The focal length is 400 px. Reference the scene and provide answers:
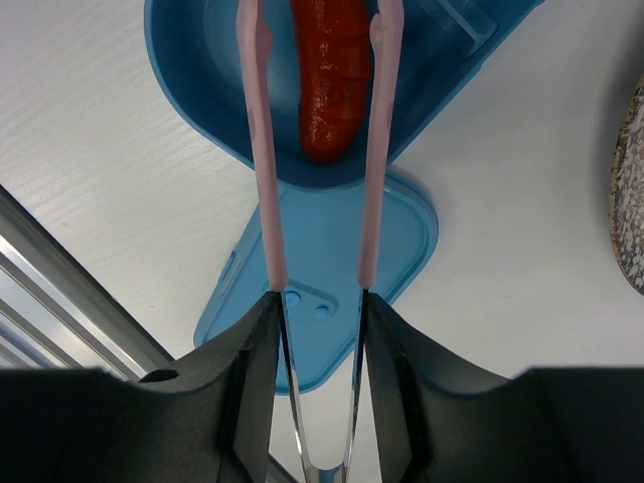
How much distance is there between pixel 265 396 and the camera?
0.348ft

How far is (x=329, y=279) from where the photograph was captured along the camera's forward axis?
0.769 ft

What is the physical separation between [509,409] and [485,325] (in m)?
0.253

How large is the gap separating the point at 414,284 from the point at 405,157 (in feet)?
0.282

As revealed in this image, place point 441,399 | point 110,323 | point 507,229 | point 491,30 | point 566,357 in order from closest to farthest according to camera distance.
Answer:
point 441,399, point 491,30, point 507,229, point 110,323, point 566,357

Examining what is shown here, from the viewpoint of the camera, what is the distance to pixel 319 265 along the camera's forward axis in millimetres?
228

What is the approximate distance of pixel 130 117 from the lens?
186 mm

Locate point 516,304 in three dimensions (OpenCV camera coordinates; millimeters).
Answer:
(126, 39, 260)

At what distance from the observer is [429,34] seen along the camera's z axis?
16.4cm

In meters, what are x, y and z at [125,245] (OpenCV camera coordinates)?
(-0.117, 0.000, 0.228)

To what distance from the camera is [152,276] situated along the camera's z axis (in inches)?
9.50

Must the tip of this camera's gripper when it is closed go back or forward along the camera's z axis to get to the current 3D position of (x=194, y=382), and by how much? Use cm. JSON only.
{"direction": "back", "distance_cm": 8.6}

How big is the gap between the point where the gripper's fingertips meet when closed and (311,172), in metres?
0.059

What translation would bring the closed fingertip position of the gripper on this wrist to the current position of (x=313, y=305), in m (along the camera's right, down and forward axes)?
(-0.006, 0.018, 0.096)

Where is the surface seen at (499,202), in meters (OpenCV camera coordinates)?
(0.095, -0.024, 0.216)

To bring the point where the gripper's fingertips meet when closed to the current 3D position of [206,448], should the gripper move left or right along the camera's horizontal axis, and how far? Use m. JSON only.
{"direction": "left", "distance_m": 0.016}

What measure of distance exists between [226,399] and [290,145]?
14.0cm

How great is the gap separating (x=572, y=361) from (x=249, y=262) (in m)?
0.252

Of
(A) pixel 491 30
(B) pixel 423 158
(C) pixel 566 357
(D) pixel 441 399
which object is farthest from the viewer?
(C) pixel 566 357

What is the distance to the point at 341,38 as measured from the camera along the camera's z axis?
0.468 feet

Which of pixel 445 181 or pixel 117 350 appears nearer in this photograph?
pixel 445 181

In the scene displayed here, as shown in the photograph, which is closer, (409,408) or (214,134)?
(409,408)

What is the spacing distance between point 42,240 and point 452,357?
0.788ft

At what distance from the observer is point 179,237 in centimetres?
22.6

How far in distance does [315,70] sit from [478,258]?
15.0 centimetres

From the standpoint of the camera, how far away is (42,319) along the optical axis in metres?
0.259

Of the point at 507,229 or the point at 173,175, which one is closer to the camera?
the point at 173,175
